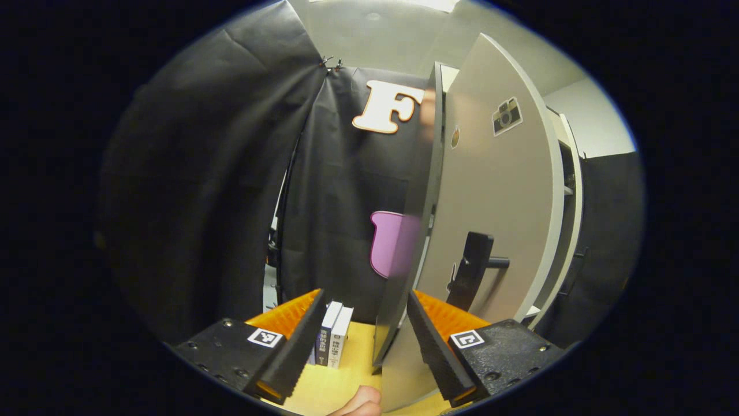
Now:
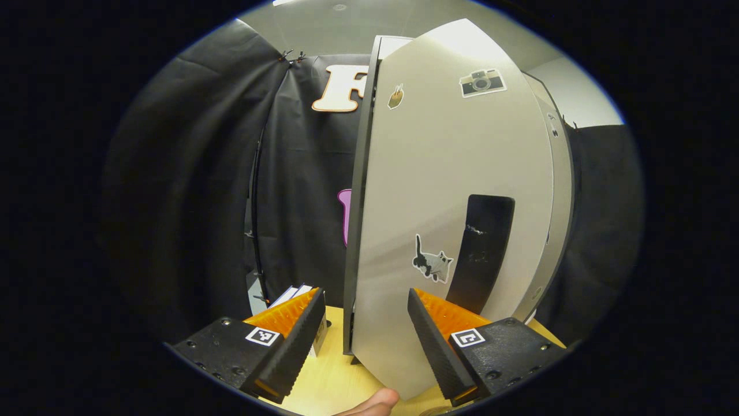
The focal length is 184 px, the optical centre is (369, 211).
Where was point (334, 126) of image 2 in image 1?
[373, 147]
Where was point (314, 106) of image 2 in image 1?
[354, 122]
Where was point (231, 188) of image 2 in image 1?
[260, 197]
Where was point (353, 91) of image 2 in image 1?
[393, 112]
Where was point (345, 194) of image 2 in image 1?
[380, 216]
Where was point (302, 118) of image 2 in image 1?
[338, 133]
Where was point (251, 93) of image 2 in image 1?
[291, 98]
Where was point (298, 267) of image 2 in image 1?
[319, 282]
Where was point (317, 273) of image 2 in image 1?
[337, 288]
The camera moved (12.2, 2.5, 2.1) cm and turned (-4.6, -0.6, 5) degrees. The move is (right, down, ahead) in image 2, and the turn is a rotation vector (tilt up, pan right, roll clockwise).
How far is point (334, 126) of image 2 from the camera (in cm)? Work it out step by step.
Same point in image 1: (373, 147)
Lens distortion: too large to triangulate
Estimated depth ~ 60.1 cm
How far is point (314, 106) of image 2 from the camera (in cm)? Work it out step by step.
Same point in image 1: (354, 122)
Lens distortion: too large to triangulate
Estimated depth ~ 57.5 cm
